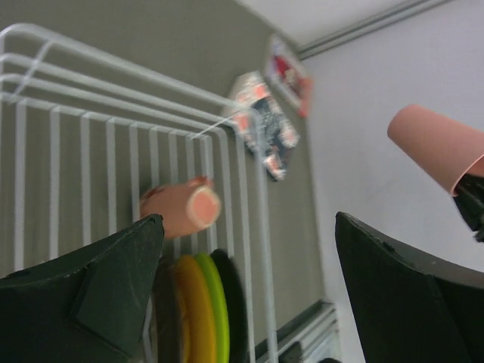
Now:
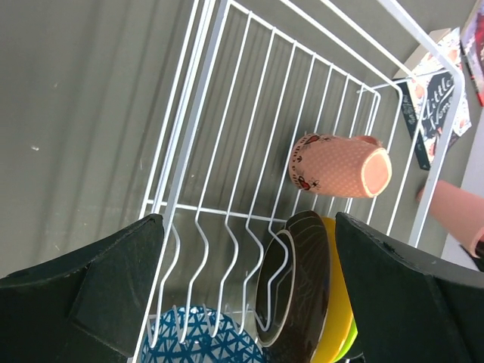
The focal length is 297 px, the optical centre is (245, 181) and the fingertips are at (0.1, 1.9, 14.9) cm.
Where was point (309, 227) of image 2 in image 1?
[161, 272]
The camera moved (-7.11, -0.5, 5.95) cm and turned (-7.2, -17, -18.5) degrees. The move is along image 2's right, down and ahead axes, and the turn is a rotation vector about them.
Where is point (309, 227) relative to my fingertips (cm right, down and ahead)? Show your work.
Match in image 1: (161, 272)
Lens distortion: small
Corrected for the turn = (161, 272) rotated by (7.2, 17, 18.5) degrees = (234, 214)
Shift in x = 234 - 309 = -75 px
Pixels from centre = 234 - 245 = -11 px
Depth = (focal length × move right - pixels from centre × move ahead) / shift = (297 × (-7.11) - (-11) × 5.95) / (-75) = (-2111.67 - (-65.45)) / (-75) = -2046.22 / (-75) = 27.3 cm
Right of the camera = (x - centre x) × depth / focal length = (309 - 245) × 27.3 / 297 = 5.9 cm
Down from the camera = (y - centre y) × depth / focal length = (227 - 181) × 27.3 / 297 = 4.2 cm
From the fingertips = (right, down, depth) - fingertips = (5.9, 4.2, 27.3) - (0.1, 1.9, 14.9) = (5.8, 2.3, 12.4) cm
Is that point where the fingertips would close? no
